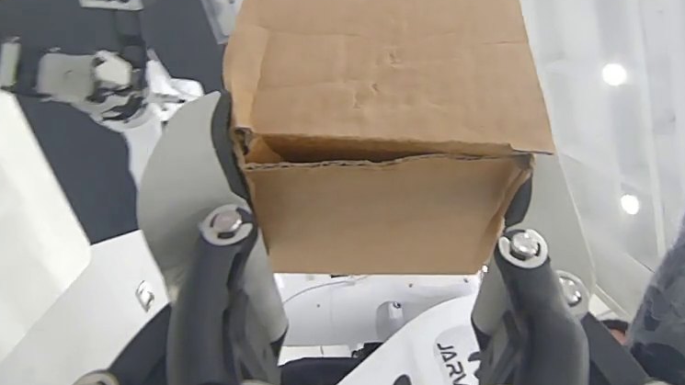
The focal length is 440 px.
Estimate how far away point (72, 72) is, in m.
0.403
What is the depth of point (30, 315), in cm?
57.6
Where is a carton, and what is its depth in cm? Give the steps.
Location: (392, 121)
Edge pixels: (233, 107), (544, 107)
Span in pixels = 544 − 233 = 311 px
True span ≈ 7.2 cm
Distance from the camera = focal length × true span / span in pixels = 440 × 7.2 / 311 = 10.2 cm
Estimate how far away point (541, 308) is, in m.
0.078
